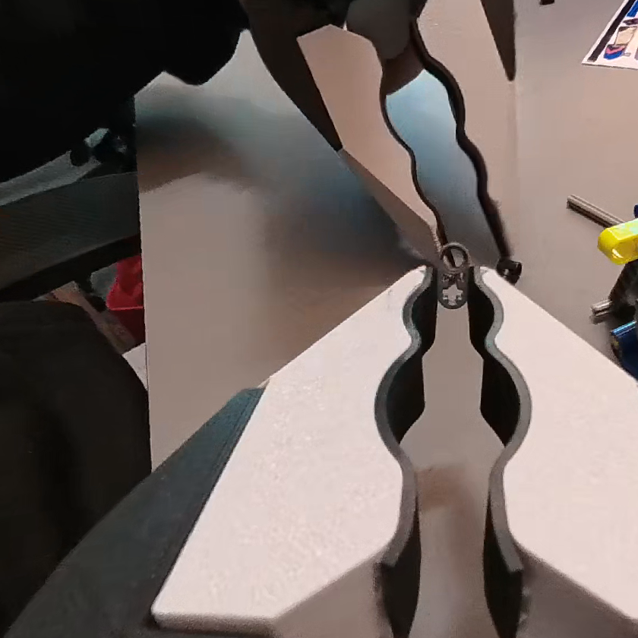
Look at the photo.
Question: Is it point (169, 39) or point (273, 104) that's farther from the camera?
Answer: Point (273, 104)

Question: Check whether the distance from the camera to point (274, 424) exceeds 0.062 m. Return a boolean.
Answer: True

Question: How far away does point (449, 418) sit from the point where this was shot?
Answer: 0.199 m

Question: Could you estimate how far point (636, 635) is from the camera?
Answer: 0.056 m

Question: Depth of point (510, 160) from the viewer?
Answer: 0.222 m

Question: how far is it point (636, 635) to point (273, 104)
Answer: 0.369 m

